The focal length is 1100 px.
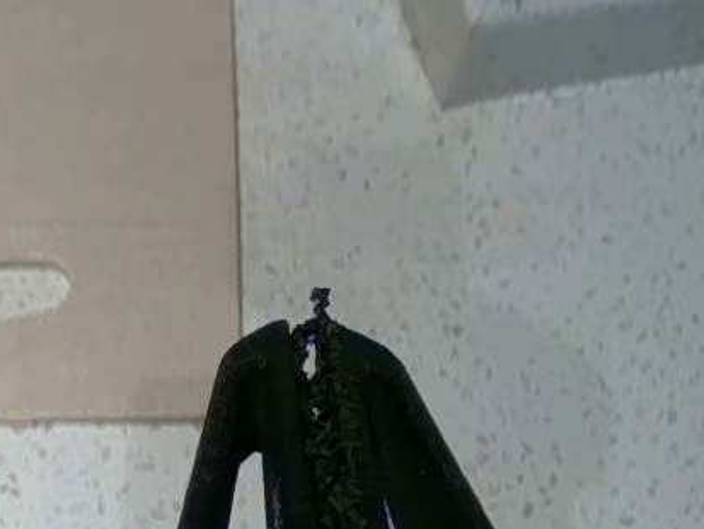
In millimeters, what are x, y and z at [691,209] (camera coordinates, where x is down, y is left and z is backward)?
(-15, -102, -355)

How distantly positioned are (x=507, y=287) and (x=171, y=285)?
0.099 m

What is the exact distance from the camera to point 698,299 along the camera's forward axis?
34.0cm

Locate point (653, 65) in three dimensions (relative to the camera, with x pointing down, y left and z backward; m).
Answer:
(-0.062, -0.094, -0.373)

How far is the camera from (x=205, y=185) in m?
0.327

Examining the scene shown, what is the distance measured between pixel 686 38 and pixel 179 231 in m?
0.171

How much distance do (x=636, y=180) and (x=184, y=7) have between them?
151 mm

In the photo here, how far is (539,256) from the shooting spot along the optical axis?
1.108ft

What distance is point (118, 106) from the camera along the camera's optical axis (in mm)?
335

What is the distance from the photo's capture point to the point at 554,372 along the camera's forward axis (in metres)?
0.320

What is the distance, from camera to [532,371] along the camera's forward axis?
319mm

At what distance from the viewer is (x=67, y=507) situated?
0.897 feet

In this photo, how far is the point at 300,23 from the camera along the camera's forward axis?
1.193 ft

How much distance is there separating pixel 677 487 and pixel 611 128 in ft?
0.384

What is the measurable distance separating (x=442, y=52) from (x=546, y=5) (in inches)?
1.29

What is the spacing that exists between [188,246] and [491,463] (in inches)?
4.15

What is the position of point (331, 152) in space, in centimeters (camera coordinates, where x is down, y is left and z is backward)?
(-3.3, 0.8, -34.2)

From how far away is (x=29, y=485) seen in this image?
0.903ft
